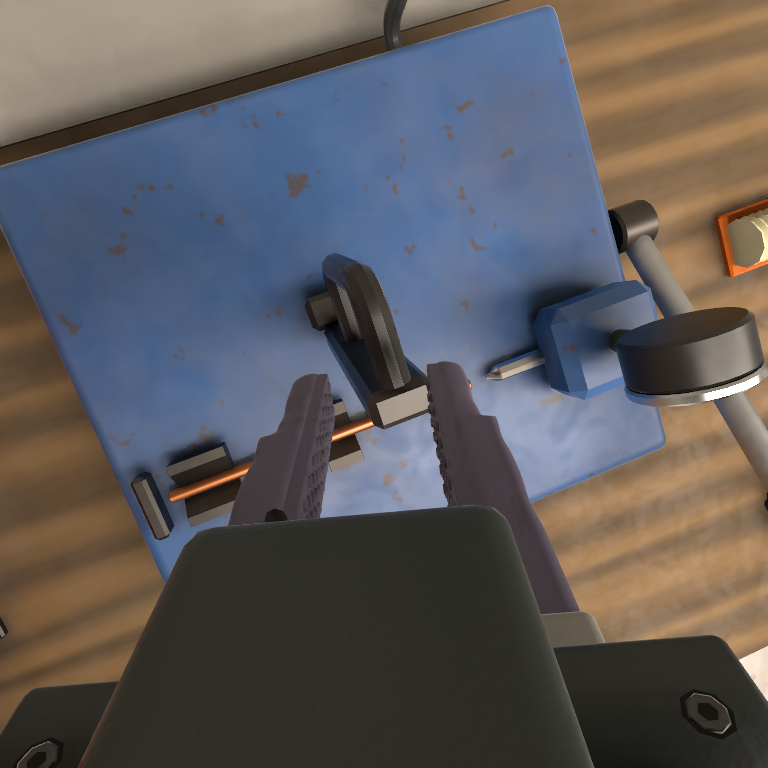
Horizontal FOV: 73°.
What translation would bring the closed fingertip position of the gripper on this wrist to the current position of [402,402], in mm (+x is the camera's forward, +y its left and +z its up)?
(19, -8, -4)

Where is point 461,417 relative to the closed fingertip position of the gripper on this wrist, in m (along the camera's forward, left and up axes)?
(-0.040, -0.020, -0.006)

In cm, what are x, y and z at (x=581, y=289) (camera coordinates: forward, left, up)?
(35.3, -13.3, 6.4)

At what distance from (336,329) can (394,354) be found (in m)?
0.118

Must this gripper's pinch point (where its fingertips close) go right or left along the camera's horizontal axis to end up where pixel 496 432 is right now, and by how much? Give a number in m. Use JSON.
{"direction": "right", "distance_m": 0.028}

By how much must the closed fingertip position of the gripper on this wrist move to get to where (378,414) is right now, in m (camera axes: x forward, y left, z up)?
(0.018, 0.001, -0.008)

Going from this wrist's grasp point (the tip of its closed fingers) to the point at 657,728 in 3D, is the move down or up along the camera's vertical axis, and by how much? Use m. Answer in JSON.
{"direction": "down", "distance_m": 0.031}

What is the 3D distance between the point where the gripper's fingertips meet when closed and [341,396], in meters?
0.167

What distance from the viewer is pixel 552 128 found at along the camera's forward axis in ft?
1.102

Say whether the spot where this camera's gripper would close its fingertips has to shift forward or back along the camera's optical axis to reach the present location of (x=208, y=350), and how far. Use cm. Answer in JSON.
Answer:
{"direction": "forward", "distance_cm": 14.8}

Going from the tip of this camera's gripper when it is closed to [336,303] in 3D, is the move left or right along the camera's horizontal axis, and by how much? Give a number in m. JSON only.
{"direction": "left", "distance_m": 0.022}

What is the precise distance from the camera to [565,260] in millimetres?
348

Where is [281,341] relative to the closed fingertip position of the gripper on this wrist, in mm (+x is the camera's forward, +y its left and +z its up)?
(155, 62, 29)

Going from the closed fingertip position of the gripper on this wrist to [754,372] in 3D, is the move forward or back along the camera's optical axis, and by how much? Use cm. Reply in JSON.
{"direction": "forward", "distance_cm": 7.0}

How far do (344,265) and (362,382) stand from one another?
0.146 ft

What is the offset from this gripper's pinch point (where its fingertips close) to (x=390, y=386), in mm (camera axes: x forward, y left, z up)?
(16, -4, 2)

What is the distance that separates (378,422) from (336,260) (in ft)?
0.226

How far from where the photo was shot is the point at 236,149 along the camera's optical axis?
12.04 inches

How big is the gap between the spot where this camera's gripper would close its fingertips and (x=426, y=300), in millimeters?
178

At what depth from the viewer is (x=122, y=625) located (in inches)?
16.81
